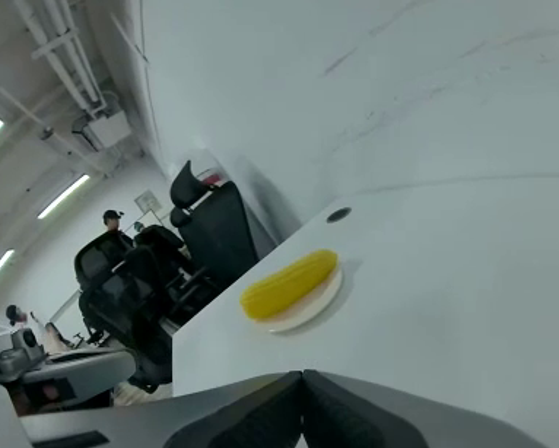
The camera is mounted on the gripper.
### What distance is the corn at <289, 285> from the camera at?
31.7 cm

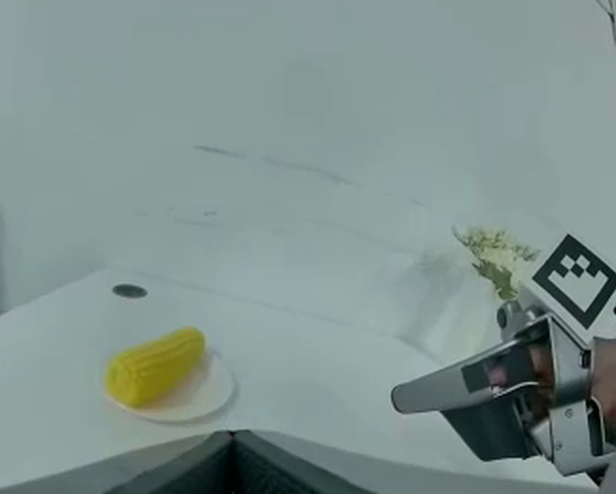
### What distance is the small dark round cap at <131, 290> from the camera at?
49.4 cm

